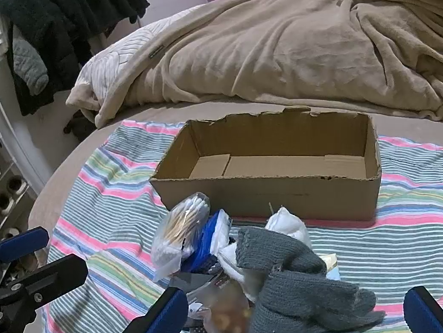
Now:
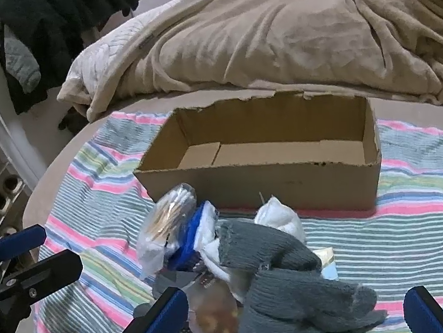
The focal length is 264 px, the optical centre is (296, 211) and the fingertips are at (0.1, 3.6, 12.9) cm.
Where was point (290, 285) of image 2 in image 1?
[300, 285]
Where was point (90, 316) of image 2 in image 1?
[106, 316]
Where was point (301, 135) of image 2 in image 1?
[307, 149]
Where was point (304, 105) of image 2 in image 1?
[310, 121]
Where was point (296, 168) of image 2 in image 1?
[304, 181]
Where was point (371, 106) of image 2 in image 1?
[372, 124]
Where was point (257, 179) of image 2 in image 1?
[267, 190]
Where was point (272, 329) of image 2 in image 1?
[282, 325]
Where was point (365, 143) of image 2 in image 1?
[366, 158]
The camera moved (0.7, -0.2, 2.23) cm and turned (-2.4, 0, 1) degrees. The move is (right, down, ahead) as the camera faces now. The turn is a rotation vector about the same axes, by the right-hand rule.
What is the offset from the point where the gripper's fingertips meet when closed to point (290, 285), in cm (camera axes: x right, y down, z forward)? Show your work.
Match in image 1: (300, 285)
Lens distortion: small
Corrected for the turn = (300, 285) rotated by (2.4, 0, -1) degrees = (301, 273)
Disparity in y = 273 − 285 = -12 px
Pixels from centre = 273 − 211 = 62 px
Depth = (focal length × move down − pixels from centre × move ahead) / disparity = (264 × (-0.2) − 62 × 2.23) / (-12) = (-52.8 − 138.26) / (-12) = -191.06 / (-12) = 15.9 cm
Right of the camera ≈ -0.3 cm
Down from the camera ≈ 4.6 cm
Offset = (right, down, depth) − fingertips = (-0.3, 4.6, 15.9) − (0.1, 3.6, 12.9) = (-0.4, 1.0, 3.0) cm
Between the fingers? no
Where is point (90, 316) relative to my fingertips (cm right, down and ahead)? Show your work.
Match in image 1: (106, 316)
Lens distortion: too large to triangulate
Depth by eye ≈ 17.4 cm
Right of the camera ≈ -19.1 cm
Down from the camera ≈ 9.8 cm
Offset = (right, down, depth) − fingertips = (-19.1, 9.8, 17.4) − (0.1, 3.6, 12.9) = (-19.2, 6.2, 4.5) cm
Between the fingers? no
